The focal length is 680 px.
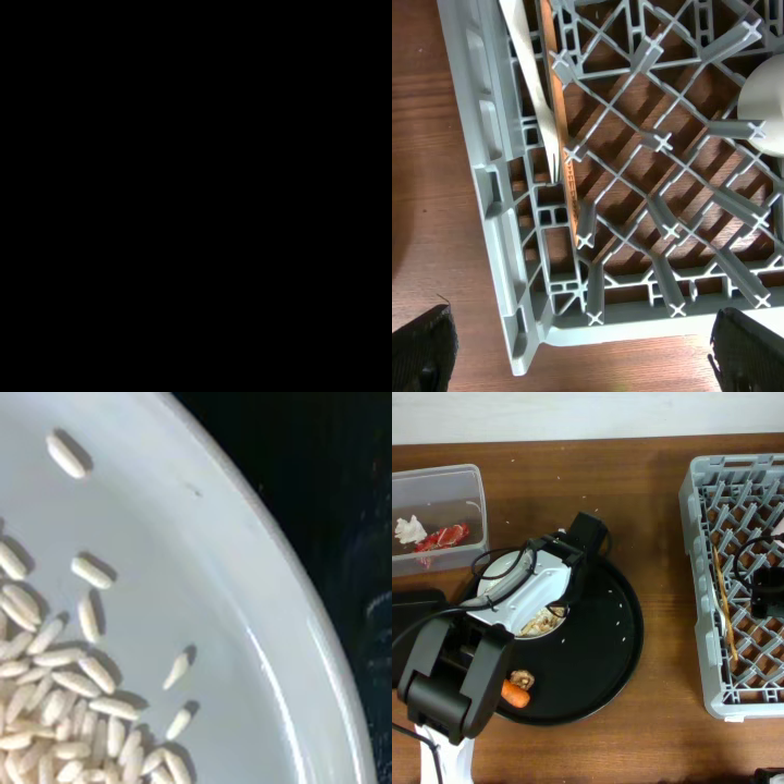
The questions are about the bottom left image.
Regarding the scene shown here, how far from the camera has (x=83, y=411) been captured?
98mm

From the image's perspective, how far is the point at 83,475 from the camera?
4.00 inches

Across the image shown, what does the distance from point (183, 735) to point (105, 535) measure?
0.031m

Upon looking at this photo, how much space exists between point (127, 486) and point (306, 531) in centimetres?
2.5

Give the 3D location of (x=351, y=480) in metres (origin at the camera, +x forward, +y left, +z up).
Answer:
(0.091, -0.021, 0.015)

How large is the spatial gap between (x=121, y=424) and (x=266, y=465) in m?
0.020

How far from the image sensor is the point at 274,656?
97 millimetres

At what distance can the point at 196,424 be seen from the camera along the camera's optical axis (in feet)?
0.309

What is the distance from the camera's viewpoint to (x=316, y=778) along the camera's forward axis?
98 millimetres

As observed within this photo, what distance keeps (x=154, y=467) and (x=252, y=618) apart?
24 millimetres

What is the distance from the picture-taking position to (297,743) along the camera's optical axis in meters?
0.098

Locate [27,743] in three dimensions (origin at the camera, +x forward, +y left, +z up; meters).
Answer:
(0.107, 0.024, -0.023)

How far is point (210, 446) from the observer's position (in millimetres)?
94

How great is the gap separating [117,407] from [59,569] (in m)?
0.024

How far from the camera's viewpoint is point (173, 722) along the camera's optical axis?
4.04 inches

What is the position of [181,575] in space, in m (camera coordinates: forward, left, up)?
(0.100, 0.002, 0.002)

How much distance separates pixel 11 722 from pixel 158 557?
0.033 meters

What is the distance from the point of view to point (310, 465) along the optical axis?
92 mm
